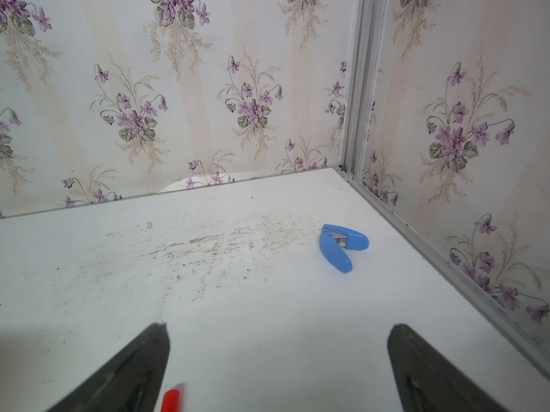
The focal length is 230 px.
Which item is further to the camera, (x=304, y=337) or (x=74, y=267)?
(x=74, y=267)

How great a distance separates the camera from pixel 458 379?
2.60 inches

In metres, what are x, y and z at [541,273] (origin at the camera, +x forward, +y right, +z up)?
(0.248, 0.282, -0.067)

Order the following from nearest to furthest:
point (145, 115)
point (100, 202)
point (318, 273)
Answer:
point (318, 273)
point (145, 115)
point (100, 202)

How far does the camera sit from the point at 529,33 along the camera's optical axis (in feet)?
0.757

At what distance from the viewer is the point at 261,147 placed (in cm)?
51.0

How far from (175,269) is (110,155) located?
30.5cm

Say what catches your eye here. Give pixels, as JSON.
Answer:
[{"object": "blue hole punch", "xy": [342, 247]}]

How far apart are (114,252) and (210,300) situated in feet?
0.570

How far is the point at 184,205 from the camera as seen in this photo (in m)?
0.422

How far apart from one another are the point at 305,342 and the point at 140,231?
11.53 inches

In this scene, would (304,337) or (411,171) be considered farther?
(411,171)

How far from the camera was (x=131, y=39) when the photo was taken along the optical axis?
0.379m

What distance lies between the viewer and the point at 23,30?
0.347 metres

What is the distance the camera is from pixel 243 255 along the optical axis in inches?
12.22

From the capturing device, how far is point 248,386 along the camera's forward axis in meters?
0.189

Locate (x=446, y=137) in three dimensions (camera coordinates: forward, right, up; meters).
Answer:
(0.332, 0.244, 0.091)

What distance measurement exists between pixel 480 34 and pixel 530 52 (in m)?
0.062
